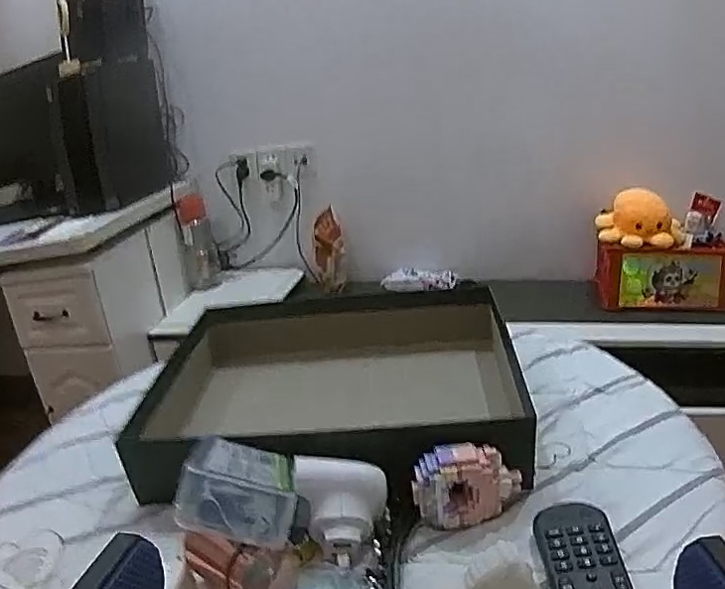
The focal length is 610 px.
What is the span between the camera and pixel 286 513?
29.0 centimetres

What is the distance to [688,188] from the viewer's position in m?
1.431

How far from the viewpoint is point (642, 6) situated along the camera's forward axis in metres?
1.301

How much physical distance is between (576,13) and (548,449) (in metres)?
1.309

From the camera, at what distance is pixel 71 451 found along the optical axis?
18.44 inches

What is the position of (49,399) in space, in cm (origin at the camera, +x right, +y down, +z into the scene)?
(-81.2, 24.7, 141.6)

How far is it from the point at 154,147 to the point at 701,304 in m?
1.457

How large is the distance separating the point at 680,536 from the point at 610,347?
3.238 ft

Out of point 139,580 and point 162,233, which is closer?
point 139,580

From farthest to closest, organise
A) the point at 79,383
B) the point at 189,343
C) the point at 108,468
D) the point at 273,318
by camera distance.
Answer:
the point at 79,383
the point at 273,318
the point at 189,343
the point at 108,468

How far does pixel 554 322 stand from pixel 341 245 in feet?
1.960

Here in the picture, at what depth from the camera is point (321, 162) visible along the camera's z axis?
5.327ft

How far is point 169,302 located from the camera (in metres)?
1.571

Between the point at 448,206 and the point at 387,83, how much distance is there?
36.0 cm

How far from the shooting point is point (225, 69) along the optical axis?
5.189 ft

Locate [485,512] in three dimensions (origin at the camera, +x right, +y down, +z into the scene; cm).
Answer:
(7.3, 13.0, 34.6)

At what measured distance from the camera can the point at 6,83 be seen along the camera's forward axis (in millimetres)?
1544

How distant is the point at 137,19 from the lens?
145.1cm

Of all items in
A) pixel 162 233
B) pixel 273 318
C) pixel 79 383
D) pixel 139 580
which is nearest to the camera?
pixel 139 580

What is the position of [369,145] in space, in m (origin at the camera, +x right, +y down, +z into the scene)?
(0.015, -0.392, 1.581)

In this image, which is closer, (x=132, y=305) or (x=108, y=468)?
(x=108, y=468)

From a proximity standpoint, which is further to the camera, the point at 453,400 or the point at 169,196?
the point at 169,196

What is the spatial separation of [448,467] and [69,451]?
1.083ft
